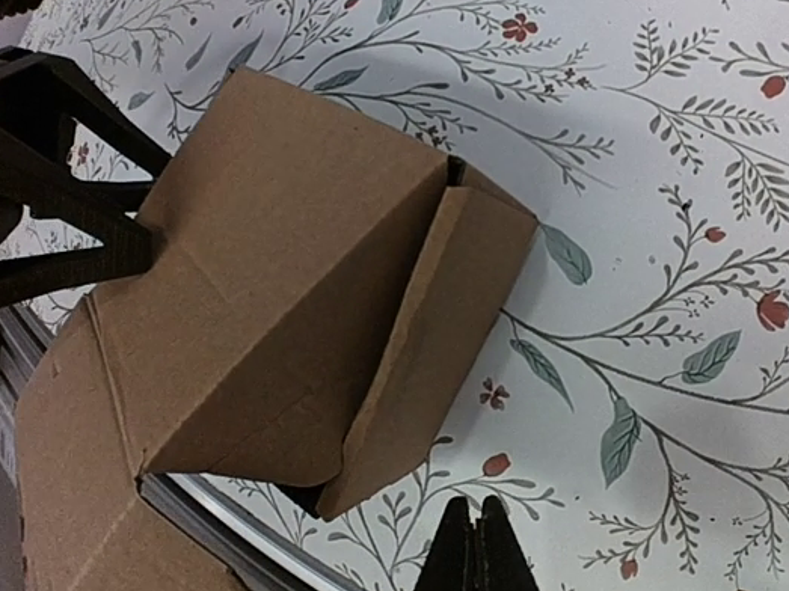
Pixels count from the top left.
Check the distance from my fingertips to the box @ (x=294, y=344). [metres] Return JSON.
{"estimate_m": 0.053}
